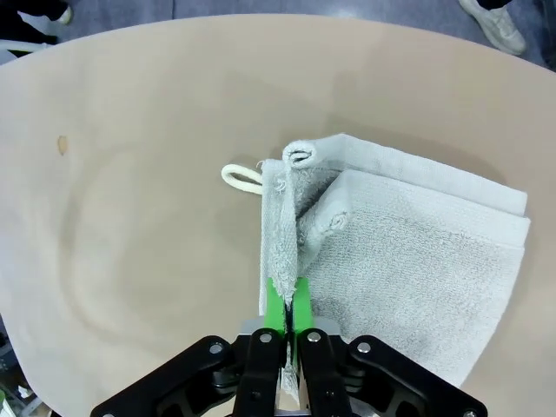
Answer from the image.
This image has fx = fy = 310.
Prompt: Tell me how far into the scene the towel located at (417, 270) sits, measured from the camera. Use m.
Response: It's 0.161 metres away.

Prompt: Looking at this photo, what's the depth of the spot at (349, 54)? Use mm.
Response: I'd estimate 175 millimetres.

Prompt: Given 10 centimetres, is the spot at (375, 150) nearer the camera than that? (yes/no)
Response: no

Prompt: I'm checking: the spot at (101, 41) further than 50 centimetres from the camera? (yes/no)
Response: no

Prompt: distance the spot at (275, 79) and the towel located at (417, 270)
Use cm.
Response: I get 14.4 centimetres.

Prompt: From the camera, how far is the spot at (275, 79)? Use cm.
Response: It's 19.0 centimetres away.

